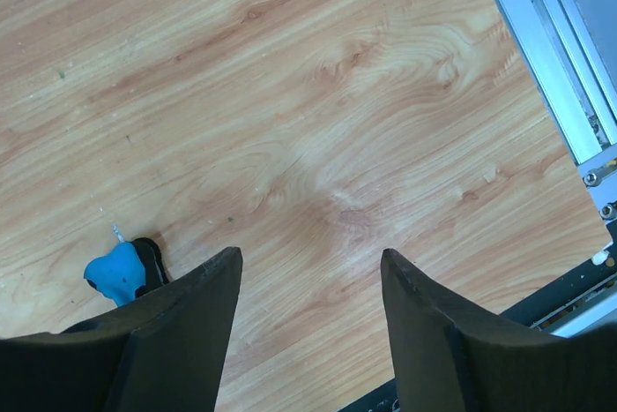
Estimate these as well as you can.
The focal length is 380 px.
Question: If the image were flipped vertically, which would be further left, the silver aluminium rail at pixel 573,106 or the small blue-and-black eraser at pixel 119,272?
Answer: the small blue-and-black eraser

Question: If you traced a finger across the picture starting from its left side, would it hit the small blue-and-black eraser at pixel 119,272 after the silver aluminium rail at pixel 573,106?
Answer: no

